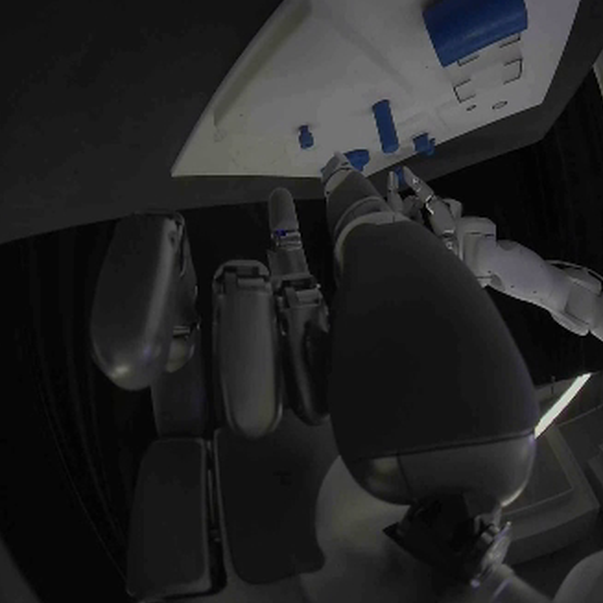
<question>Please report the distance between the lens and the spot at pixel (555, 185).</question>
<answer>85.5 centimeters</answer>
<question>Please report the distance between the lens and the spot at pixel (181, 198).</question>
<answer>32.5 centimeters</answer>
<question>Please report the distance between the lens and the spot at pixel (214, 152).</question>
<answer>22.5 centimeters</answer>
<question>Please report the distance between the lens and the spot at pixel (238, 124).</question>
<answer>16.6 centimeters</answer>
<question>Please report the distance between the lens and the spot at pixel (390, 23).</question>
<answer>10.8 centimeters</answer>
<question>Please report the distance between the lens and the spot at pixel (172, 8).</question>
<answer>8.2 centimeters</answer>
